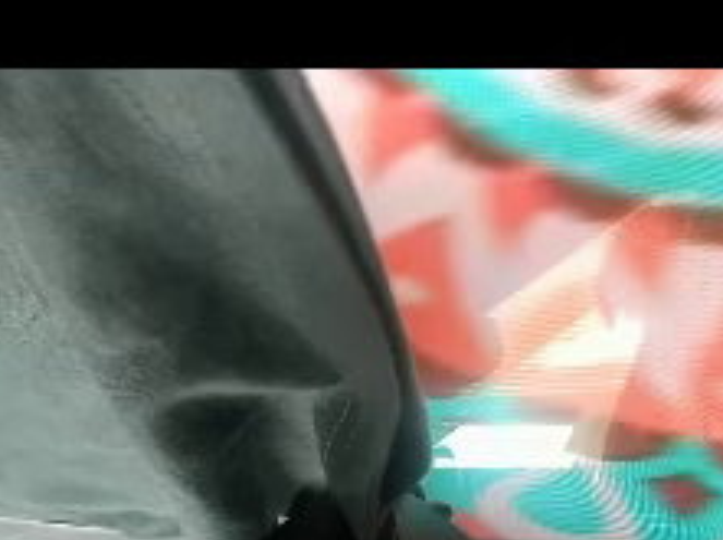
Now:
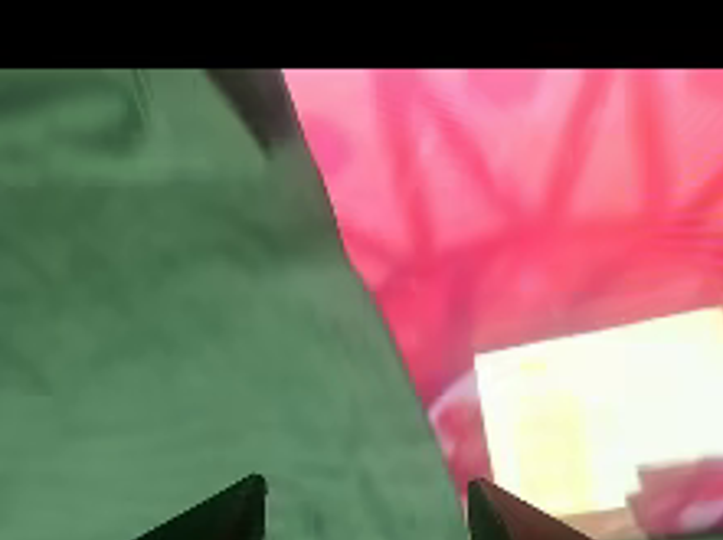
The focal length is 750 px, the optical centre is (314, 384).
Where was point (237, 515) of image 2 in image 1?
on the gripper
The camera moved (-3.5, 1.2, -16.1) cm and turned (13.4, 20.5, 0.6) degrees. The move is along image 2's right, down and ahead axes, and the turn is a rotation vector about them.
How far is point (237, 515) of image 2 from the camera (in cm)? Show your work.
Match in image 1: it moves with the camera, so can't triangulate
Depth by eye ≈ 14.6 cm
